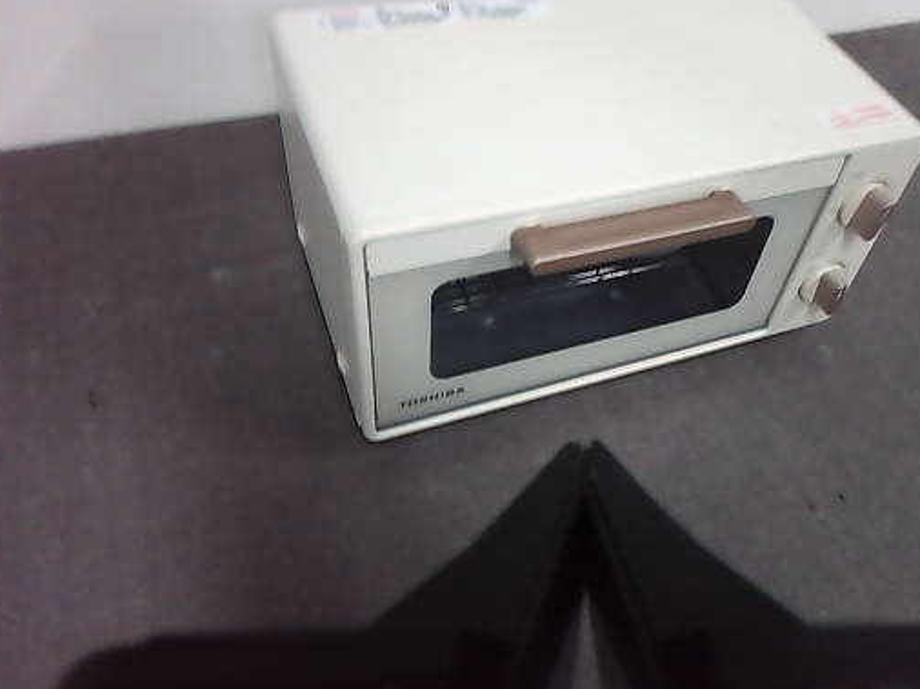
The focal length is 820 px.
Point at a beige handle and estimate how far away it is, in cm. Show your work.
Pixel: (591, 242)
Endpoints: (516, 254), (749, 211)
Size in pixels = sqrt((749 - 516)**2 + (254 - 211)**2) = 237 px
Physical size ~ 13.2 cm
Distance from the camera = focal length * physical size / size in pixels = 820 * 13.2 / 237 = 45.7 cm
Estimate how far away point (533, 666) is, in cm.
8.4
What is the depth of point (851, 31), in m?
1.026
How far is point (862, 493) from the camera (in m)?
0.575
